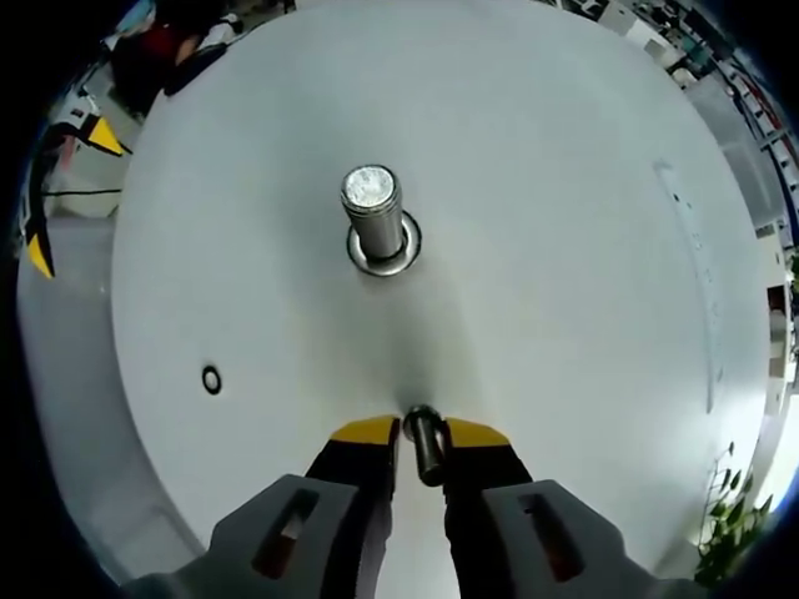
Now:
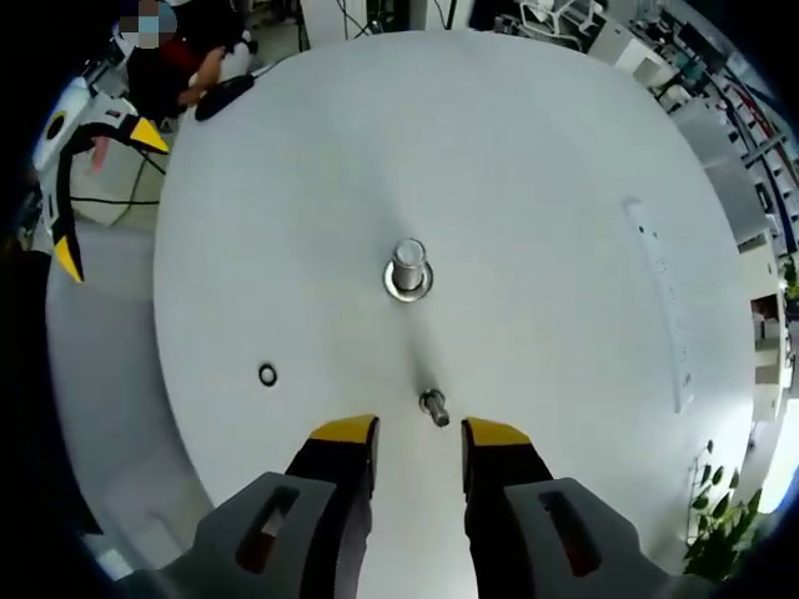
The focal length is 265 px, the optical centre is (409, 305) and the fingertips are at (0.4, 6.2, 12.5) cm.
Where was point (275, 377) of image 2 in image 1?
[219, 382]
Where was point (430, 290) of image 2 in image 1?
[416, 259]
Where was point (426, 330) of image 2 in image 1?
[414, 317]
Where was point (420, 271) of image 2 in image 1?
[397, 228]
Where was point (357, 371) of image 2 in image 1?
[318, 375]
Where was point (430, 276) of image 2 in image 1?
[416, 239]
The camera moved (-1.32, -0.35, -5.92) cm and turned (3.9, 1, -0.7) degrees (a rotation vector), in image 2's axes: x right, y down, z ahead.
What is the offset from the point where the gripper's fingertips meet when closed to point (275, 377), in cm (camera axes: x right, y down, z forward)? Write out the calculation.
Match in image 1: (219, 382)
Lens distortion: too large to triangulate
Estimated depth ≈ 19.1 cm
Right of the camera ≈ -10.9 cm
Down from the camera ≈ 5.9 cm
Offset = (right, down, depth) − fingertips = (-10.9, 5.9, 19.1) − (0.4, 6.2, 12.5) = (-11.3, -0.3, 6.6) cm
Between the fingers? no
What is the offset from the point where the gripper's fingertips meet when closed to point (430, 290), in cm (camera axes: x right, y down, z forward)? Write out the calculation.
Match in image 1: (416, 259)
Lens distortion: small
With the camera's turn undone = (416, 259) rotated by (-3.9, -1, 0.7) degrees = (412, 277)
Parallax in x = 412 − 430 = -18 px
Pixels from centre = 412 − 409 = 3 px
Depth = (focal length × move right − pixels from centre × move ahead) / parallax = (265 × (-1.32) − 3 × (-5.92)) / (-18) = (-349.8 − (-17.76)) / (-18) = -332.04 / (-18) = 18.4 cm
Right of the camera = (x − centre x) × depth / focal length = (430 − 409) × 18.4 / 265 = 1.5 cm
Down from the camera = (y − centre y) × depth / focal length = (290 − 305) × 18.4 / 265 = -1.0 cm
Offset = (right, down, depth) − fingertips = (1.5, -1.0, 18.4) − (0.4, 6.2, 12.5) = (1.1, -7.2, 5.9) cm
Between the fingers? no
